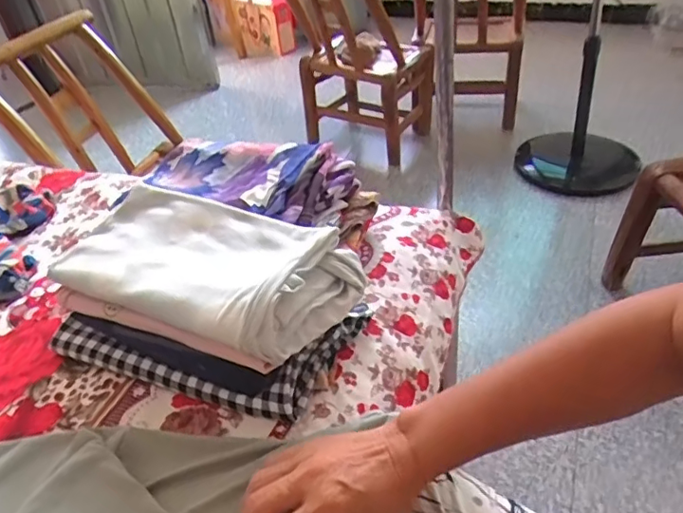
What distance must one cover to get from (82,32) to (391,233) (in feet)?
3.030

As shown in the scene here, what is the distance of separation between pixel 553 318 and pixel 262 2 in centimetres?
185.6

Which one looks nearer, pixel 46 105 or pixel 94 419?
pixel 94 419

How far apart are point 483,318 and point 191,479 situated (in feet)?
2.959

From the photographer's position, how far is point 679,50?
1.791 metres

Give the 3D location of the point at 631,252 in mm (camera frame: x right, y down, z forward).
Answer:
(614, -9, 1148)

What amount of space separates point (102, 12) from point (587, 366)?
228.8 centimetres

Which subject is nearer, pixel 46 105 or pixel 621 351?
pixel 621 351

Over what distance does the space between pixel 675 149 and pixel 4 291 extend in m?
1.913

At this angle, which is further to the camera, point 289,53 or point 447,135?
point 289,53

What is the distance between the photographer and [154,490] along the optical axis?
1.373ft

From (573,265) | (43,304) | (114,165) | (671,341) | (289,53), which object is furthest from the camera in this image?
(289,53)

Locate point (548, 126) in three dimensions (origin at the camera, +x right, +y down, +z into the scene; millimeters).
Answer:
(774, -484, 2025)

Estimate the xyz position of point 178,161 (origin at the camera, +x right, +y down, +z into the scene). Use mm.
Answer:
(-209, -122, 695)

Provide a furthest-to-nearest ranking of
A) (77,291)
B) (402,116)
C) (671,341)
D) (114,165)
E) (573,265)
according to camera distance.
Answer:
(402,116), (573,265), (114,165), (77,291), (671,341)

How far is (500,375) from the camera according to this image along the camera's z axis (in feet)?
1.234

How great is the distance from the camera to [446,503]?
0.528m

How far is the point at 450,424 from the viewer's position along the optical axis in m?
0.379

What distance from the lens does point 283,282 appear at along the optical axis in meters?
0.435

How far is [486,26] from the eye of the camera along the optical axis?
1.645 metres

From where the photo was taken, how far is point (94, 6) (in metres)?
2.110

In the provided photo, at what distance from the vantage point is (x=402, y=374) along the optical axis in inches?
20.48

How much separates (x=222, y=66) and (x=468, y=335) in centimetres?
178.2
